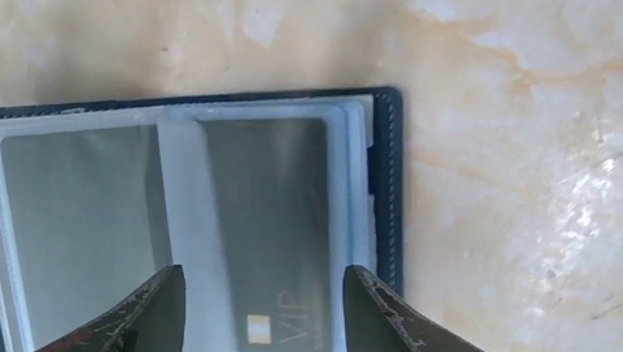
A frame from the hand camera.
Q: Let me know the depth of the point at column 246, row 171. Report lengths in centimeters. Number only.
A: 17.2
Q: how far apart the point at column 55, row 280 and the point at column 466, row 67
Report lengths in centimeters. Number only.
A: 15.2
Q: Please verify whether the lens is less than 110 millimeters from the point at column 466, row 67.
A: no
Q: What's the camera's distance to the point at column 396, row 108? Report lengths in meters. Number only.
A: 0.188
